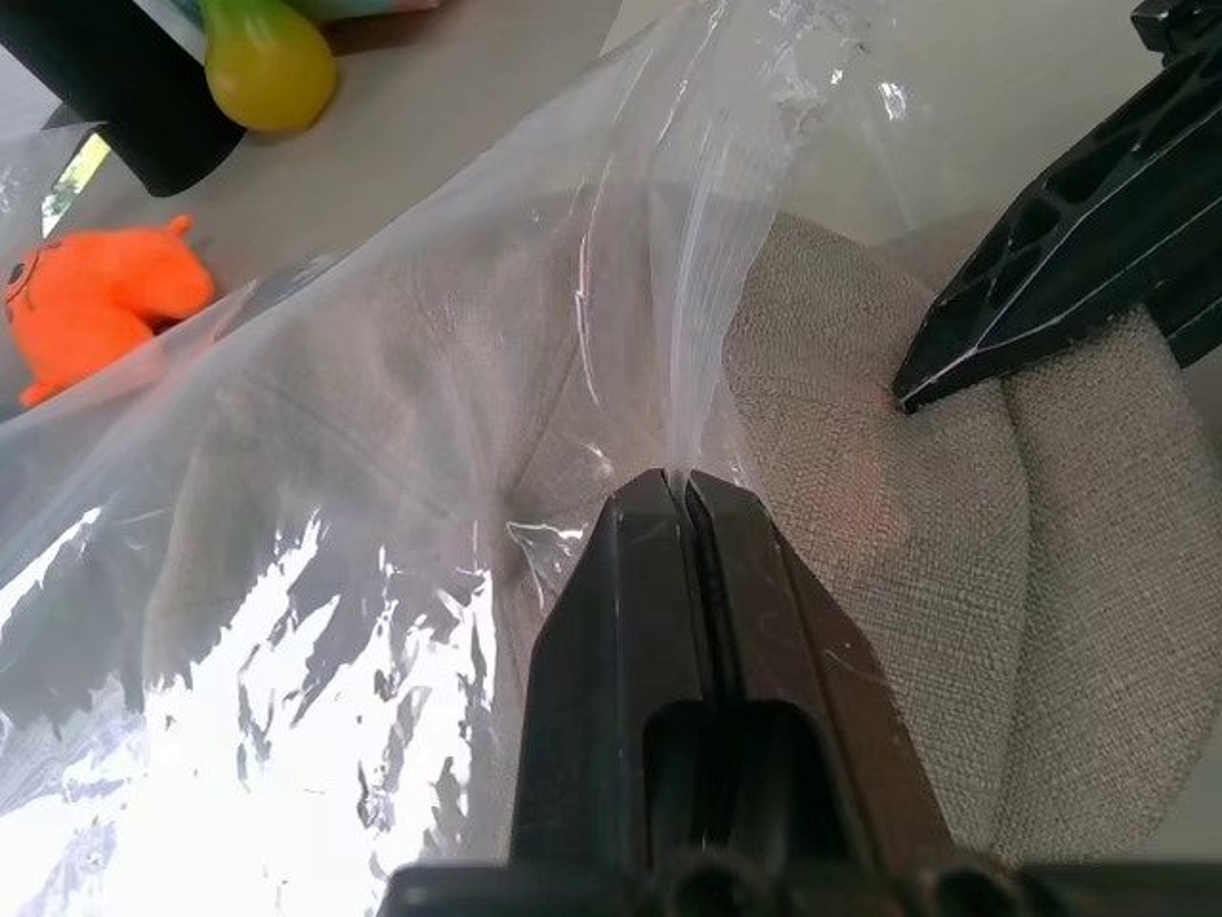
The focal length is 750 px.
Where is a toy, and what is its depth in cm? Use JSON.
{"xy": [270, 65], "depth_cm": 32.7}
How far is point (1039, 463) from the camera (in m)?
0.124
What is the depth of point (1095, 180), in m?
0.122
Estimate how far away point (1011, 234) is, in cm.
12.7
